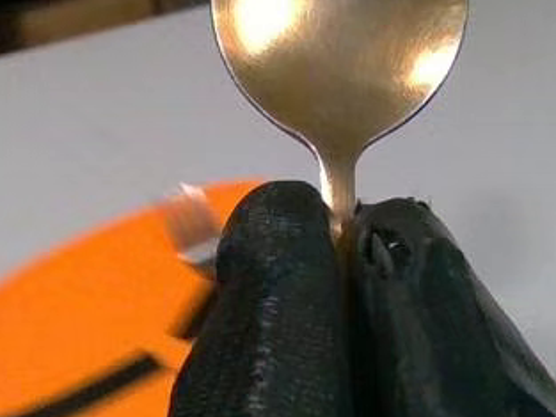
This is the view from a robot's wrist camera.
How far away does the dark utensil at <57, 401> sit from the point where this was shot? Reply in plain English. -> Seen from the camera, the dark utensil at <57, 401> lies at a depth of 0.274 m.
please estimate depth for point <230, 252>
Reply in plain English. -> The z-distance from the camera to point <230, 252> is 0.084 m.
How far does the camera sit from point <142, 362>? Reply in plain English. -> The depth of point <142, 362> is 0.288 m.
